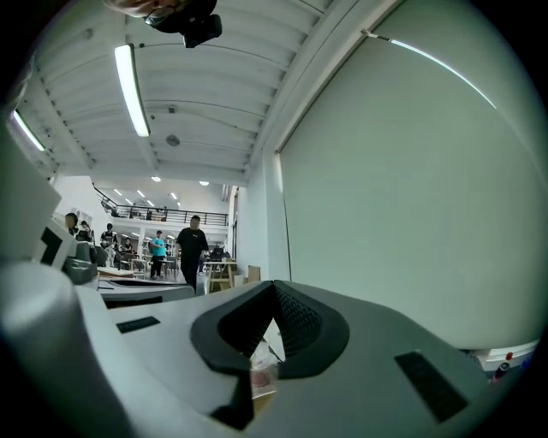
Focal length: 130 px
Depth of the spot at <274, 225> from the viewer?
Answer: 1.45 metres.
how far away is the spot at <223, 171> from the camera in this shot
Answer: 2.57 metres.
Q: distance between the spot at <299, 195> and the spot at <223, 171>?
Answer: 2.00 metres.
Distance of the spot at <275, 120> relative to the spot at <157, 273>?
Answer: 5.21 metres.
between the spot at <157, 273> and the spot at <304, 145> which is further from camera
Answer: The spot at <157, 273>.
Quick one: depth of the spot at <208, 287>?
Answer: 2.15 metres.
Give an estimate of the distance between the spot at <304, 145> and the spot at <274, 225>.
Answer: 0.92 metres.
